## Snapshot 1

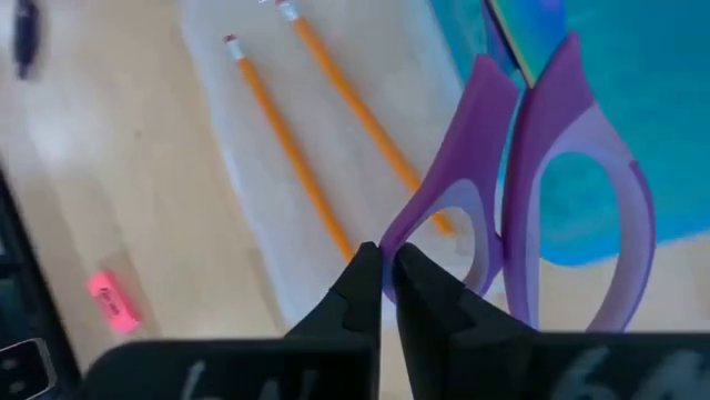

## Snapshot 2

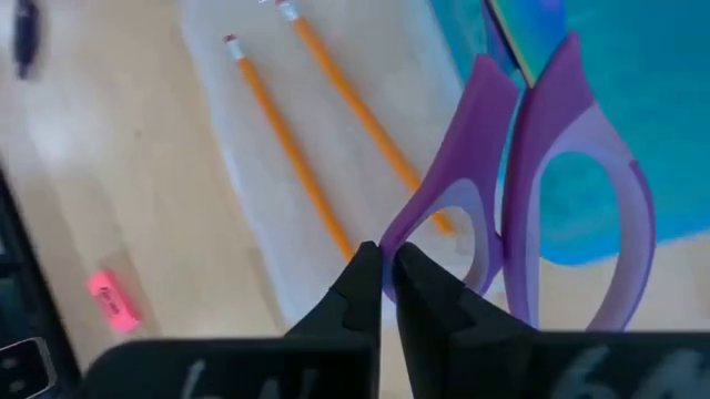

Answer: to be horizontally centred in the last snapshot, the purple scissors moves left.
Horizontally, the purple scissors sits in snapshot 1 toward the right.
